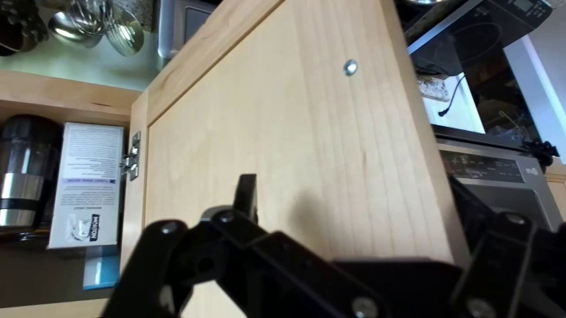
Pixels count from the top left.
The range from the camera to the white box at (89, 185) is 0.428 m.
